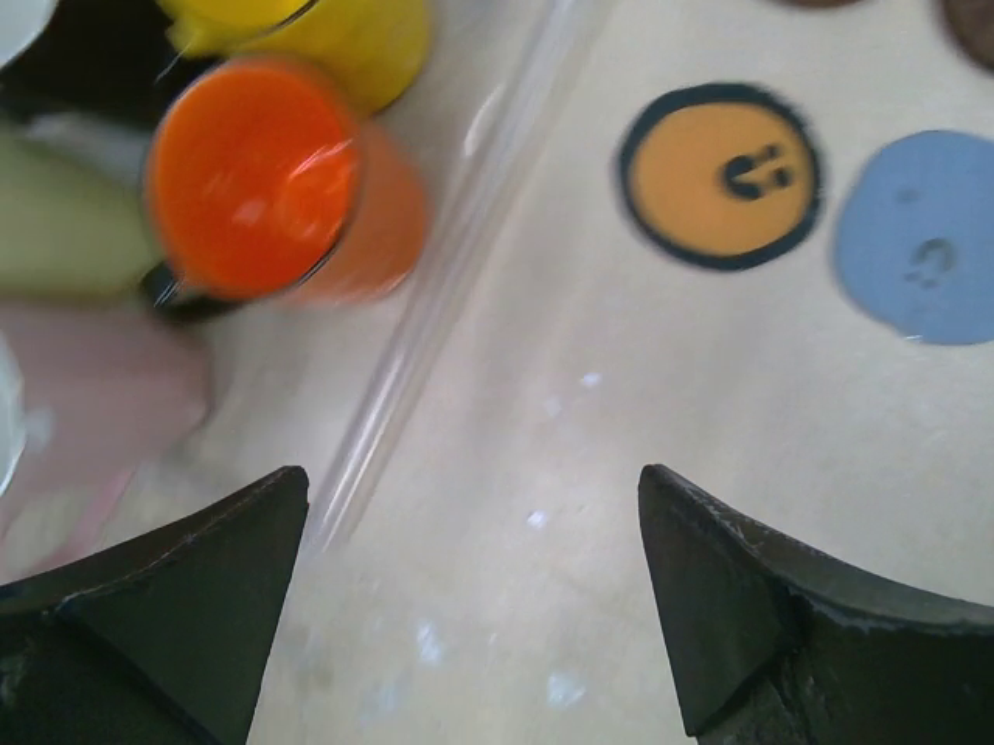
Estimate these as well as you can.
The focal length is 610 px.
Horizontally, the black cup @ (x=104, y=61) is offset from the gripper to the left.
The fingertips would draw level with the black cup @ (x=104, y=61) after a forward move of 16.2 centimeters.
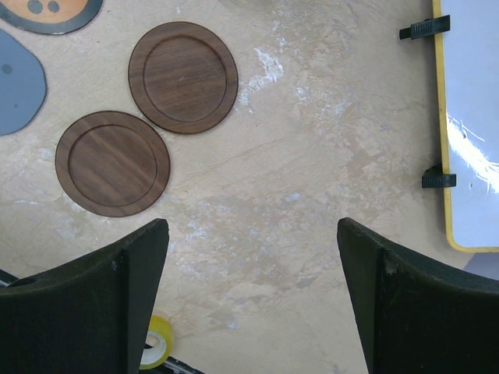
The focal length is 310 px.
Horizontally, the blue-grey coaster @ (x=23, y=83) is offset from the gripper to the left.
The fingertips would draw level with the blue-grey coaster @ (x=23, y=83) after a forward move of 12.8 centimeters.
